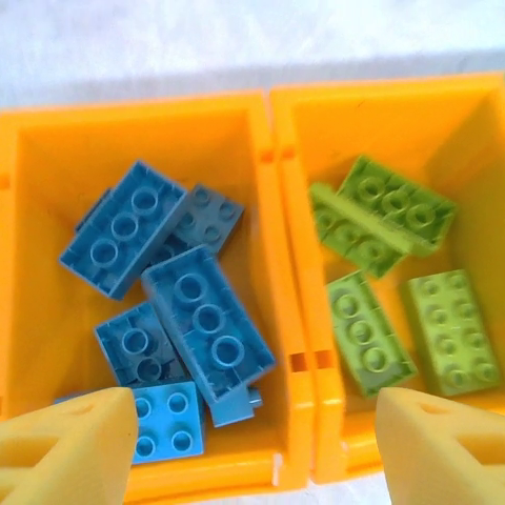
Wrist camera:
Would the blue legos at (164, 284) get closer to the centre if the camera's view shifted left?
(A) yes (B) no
(A) yes
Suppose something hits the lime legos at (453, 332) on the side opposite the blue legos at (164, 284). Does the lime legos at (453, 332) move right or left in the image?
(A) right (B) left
(B) left
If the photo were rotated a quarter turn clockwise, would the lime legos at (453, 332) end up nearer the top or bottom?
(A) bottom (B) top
(A) bottom
